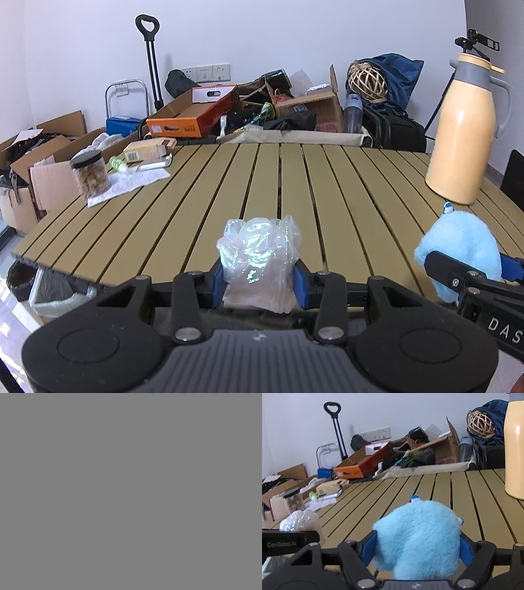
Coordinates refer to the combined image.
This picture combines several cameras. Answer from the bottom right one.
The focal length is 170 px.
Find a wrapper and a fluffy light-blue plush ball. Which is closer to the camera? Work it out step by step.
Wrapper: pixel (300, 519), depth ≈ 17.3 cm
Fluffy light-blue plush ball: pixel (419, 541), depth ≈ 11.4 cm
Compare the depths: 11.4 < 17.3
Closer to the camera: fluffy light-blue plush ball
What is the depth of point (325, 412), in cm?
122.5
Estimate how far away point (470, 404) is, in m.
1.051
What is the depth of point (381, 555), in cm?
11.8
